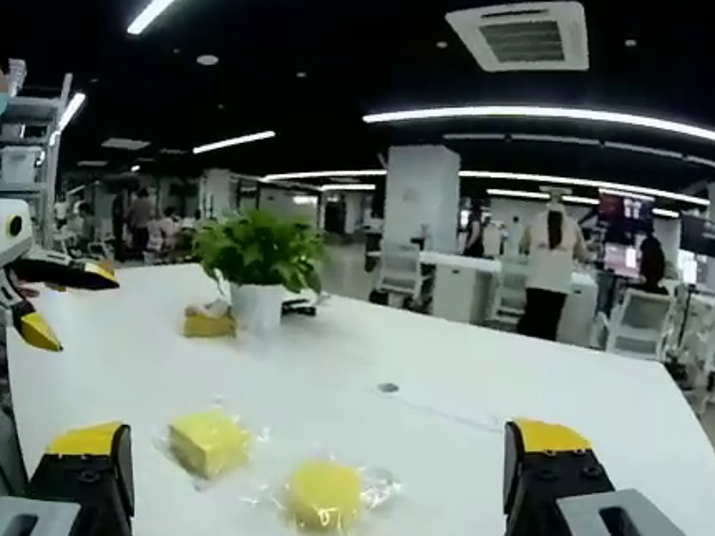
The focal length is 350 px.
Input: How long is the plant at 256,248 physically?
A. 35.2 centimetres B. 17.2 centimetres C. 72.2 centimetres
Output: A.
